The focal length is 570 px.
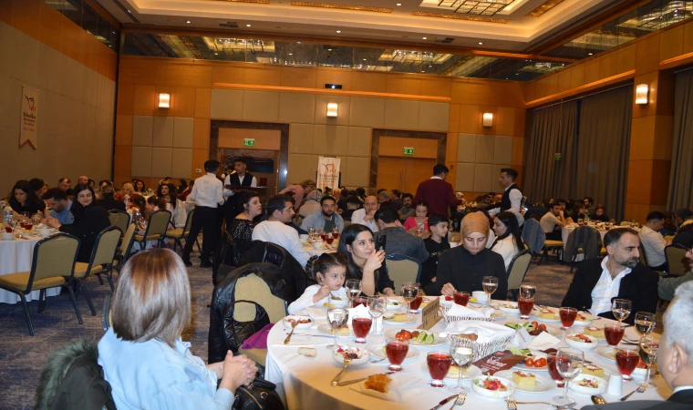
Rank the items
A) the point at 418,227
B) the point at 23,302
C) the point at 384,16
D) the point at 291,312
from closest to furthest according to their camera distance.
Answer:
the point at 291,312 < the point at 23,302 < the point at 418,227 < the point at 384,16

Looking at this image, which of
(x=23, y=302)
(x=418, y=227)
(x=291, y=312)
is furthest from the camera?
(x=418, y=227)

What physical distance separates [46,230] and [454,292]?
4697mm

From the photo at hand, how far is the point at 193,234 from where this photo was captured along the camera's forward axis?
27.5 feet

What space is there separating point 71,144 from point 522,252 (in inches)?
407

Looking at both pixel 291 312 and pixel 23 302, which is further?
pixel 23 302

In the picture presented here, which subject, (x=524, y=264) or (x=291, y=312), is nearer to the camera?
(x=291, y=312)

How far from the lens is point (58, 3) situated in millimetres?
11039

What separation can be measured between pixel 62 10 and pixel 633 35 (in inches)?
447

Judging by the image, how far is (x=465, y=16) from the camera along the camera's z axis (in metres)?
13.4

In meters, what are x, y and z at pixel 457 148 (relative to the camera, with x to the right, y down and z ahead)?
(3.04, -1.54, 15.64)

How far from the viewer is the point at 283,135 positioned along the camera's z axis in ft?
50.0

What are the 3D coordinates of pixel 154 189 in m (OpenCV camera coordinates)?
(-5.02, -0.39, 14.90)

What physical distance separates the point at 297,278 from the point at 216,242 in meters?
4.44

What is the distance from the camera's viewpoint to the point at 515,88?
15.8 meters

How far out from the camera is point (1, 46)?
30.0 ft

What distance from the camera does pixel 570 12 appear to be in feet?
39.6

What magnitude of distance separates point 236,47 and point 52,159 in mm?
5698

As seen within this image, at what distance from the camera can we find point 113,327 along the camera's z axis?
5.41 ft

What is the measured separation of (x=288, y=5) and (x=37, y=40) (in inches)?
214

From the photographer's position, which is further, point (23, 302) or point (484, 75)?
point (484, 75)

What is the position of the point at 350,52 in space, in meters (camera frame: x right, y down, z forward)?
(0.11, -4.05, 15.12)

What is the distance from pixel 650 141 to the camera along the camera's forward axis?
10875 mm
